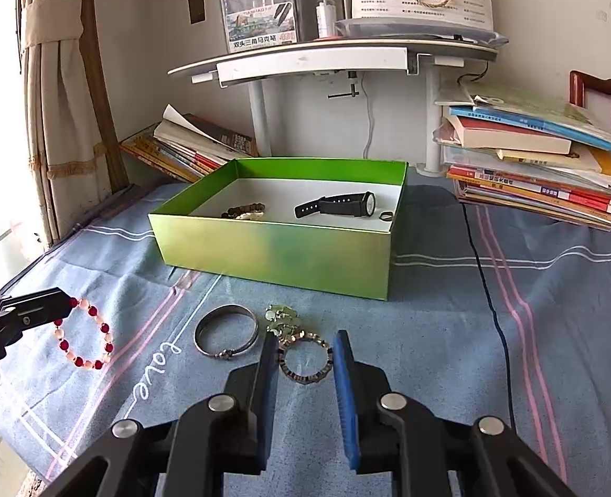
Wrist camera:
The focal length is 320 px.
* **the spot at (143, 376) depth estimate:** 23.9 centimeters
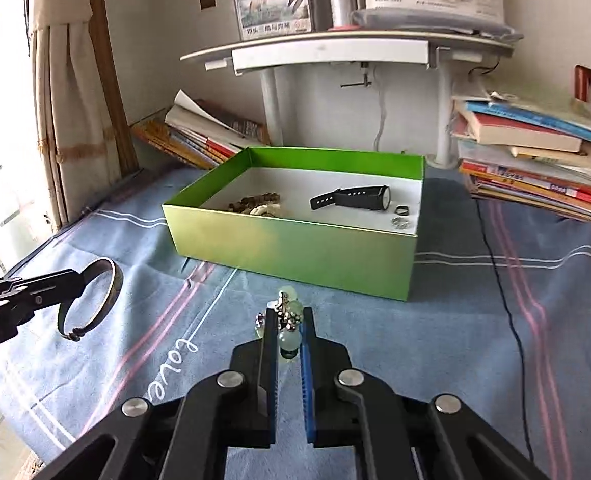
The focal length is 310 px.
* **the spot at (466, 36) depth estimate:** 26.6 centimeters
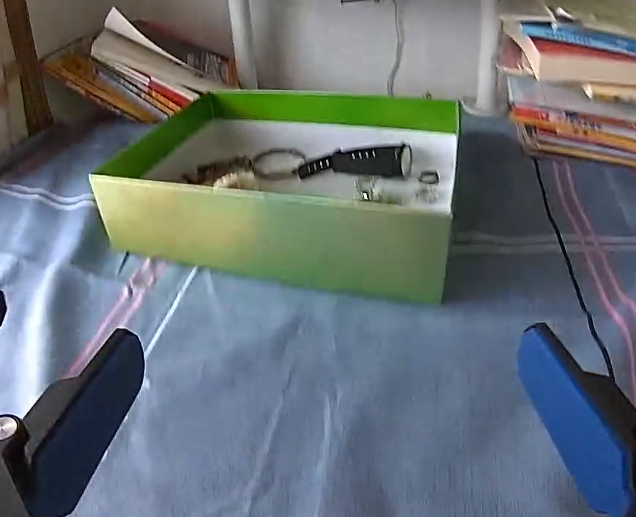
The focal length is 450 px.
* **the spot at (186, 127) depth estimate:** 44.0 centimeters
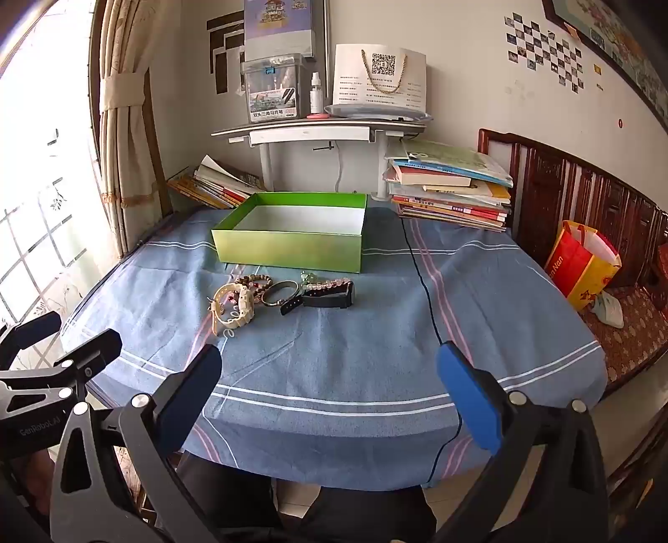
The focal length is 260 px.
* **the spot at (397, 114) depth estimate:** 44.8 centimeters
